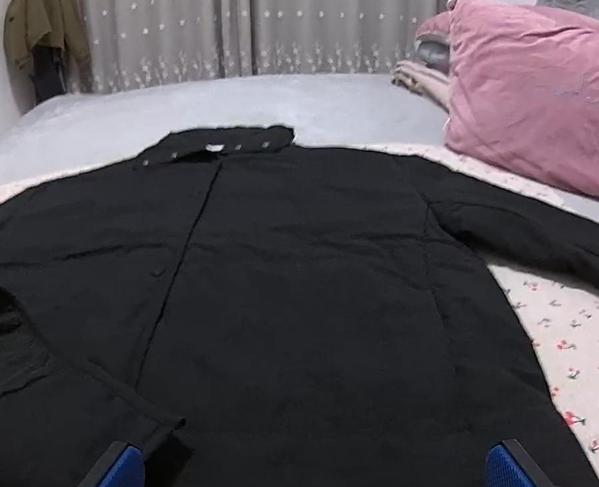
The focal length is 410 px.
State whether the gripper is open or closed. Open
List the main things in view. Black jacket, pink pillow, bed, floral sheet, grey curtains, hanging clothes, folded fabric
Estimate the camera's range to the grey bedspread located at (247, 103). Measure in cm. 111.2 centimetres
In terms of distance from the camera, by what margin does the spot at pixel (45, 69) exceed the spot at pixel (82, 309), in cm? 173.8 centimetres
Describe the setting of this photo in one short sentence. A bedroom, with things laid out on a bed in front of grey patterned curtains.
